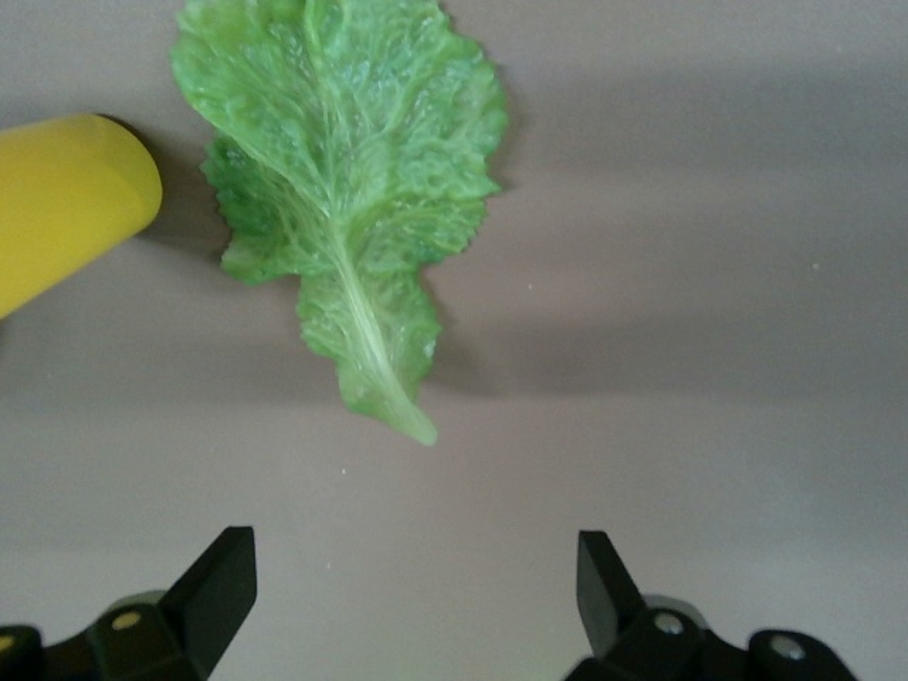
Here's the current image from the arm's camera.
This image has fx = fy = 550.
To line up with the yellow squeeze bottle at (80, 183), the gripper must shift left.
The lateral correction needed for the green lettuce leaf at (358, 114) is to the left.
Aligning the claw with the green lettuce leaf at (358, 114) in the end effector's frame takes 23 mm left and 136 mm up.
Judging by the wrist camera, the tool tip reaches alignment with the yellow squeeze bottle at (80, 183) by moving up.
